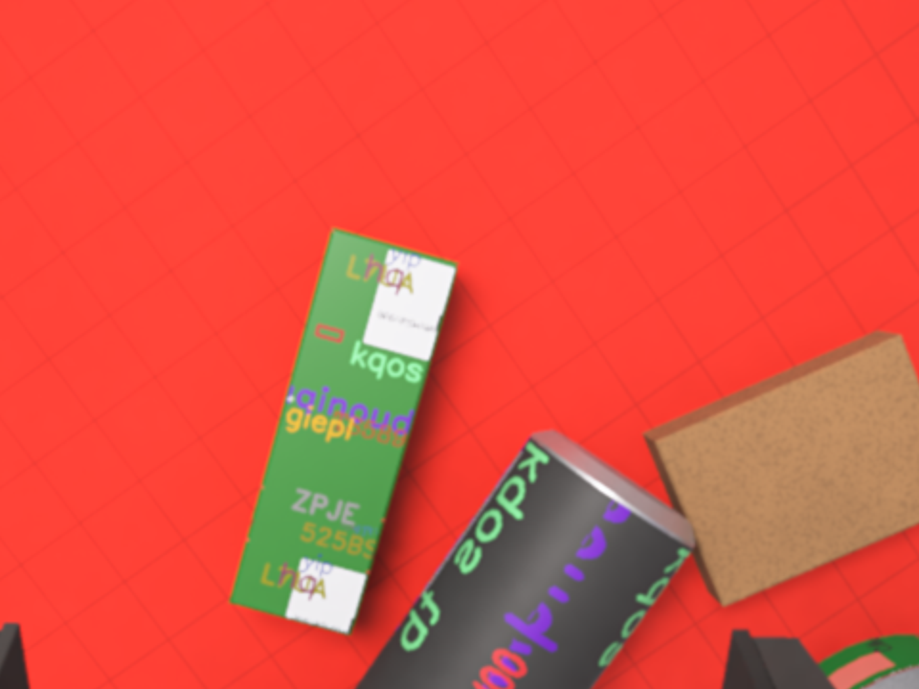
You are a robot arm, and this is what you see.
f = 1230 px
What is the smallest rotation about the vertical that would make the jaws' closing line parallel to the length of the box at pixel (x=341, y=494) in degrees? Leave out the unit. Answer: 74
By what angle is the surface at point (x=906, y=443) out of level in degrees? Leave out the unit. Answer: 0
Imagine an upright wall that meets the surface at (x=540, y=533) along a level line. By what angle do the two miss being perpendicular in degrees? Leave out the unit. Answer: 35
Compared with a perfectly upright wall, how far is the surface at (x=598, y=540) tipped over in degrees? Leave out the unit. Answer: 83
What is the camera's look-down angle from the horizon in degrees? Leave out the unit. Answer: 83
